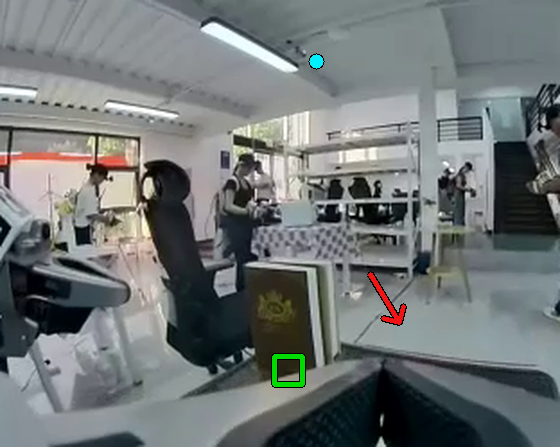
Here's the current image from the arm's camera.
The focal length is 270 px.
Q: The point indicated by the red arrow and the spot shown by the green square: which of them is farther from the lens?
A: The point indicated by the red arrow.
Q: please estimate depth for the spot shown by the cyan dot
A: 3.36 m.
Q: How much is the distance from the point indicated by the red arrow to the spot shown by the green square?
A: 1.79 m.
